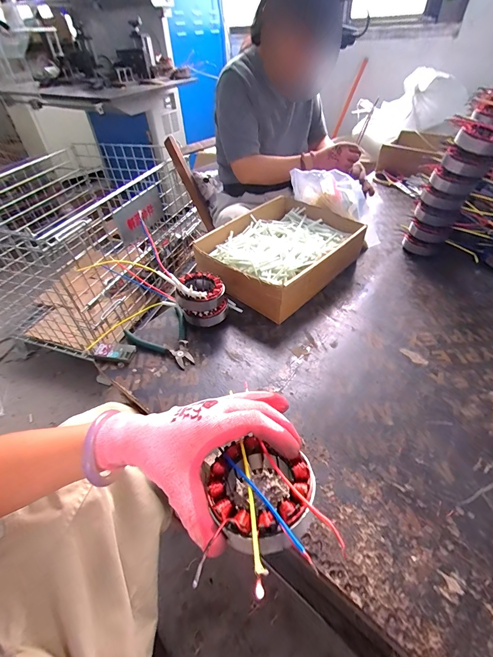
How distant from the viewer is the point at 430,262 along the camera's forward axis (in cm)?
73.6

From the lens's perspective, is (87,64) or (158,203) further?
(87,64)

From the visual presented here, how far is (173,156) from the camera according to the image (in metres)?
1.148

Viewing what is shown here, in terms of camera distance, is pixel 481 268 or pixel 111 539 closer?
pixel 111 539

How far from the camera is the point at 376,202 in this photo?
925mm

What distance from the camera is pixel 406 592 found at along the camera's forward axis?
1.029 ft

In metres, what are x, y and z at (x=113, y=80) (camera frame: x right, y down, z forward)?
(-0.606, -1.128, 1.401)

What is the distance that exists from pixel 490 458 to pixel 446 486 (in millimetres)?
79

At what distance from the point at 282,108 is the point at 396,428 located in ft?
3.086

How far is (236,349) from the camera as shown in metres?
0.548

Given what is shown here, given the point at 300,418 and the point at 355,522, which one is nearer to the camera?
the point at 355,522

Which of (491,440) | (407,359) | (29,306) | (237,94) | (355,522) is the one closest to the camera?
(355,522)

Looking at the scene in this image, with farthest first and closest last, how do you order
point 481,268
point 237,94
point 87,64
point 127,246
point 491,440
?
point 87,64
point 127,246
point 237,94
point 481,268
point 491,440

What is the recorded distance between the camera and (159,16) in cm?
140.3

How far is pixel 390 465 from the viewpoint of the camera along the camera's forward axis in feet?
1.319

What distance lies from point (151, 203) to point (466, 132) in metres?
0.925

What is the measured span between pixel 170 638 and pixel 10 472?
68.3 centimetres

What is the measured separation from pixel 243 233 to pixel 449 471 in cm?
56.8

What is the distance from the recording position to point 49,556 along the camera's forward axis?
0.332m

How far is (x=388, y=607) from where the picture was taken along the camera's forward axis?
306 mm

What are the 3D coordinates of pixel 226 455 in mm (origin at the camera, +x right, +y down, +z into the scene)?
(-18, 113, 273)

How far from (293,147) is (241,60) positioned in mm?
269

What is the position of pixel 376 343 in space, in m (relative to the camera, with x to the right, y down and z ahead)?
(0.235, 0.028, 0.556)
